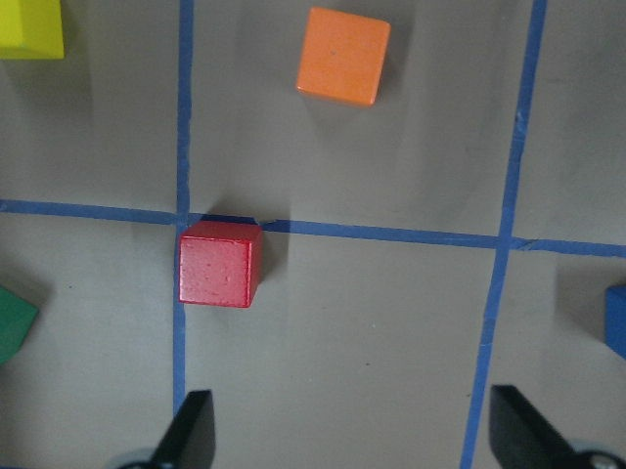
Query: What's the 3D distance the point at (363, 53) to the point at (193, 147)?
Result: 14.0 cm
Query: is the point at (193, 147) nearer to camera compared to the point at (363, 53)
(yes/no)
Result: No
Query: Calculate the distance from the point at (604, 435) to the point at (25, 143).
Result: 51.5 cm
